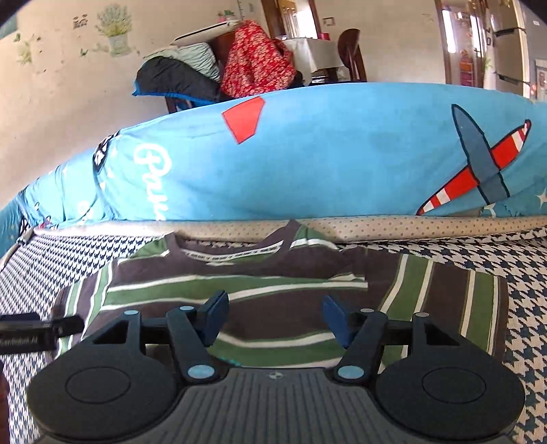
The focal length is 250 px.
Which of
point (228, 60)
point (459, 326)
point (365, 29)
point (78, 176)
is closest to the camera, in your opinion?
point (459, 326)

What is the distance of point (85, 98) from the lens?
1.046m

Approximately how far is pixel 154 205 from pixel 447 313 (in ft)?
1.441

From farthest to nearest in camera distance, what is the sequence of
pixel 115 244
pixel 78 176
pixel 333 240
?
pixel 78 176
pixel 115 244
pixel 333 240

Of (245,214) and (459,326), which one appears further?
(245,214)

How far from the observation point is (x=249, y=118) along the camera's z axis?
300mm

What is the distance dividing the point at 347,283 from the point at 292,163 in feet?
0.539

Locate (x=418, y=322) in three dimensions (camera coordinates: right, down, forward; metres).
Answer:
(0.052, 0.031, 0.078)

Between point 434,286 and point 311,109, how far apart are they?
23.3cm

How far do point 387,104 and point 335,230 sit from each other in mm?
162

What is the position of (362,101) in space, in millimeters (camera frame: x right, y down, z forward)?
(100, -155, 250)

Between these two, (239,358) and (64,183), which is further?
(64,183)

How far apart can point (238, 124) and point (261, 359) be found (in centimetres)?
27.4

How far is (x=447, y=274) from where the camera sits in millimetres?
205

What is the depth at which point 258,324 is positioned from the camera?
205 millimetres

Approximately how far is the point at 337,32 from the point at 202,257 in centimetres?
387.0

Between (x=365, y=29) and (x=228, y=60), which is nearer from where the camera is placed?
(x=228, y=60)

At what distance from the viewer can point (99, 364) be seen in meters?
0.050

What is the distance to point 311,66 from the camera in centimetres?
127.2

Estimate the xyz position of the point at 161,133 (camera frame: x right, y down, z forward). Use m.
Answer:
(-0.179, -0.164, 0.349)

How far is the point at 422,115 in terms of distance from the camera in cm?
23.0

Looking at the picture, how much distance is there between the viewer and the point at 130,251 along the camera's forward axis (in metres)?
0.374

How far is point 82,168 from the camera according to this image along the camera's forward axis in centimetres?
43.8
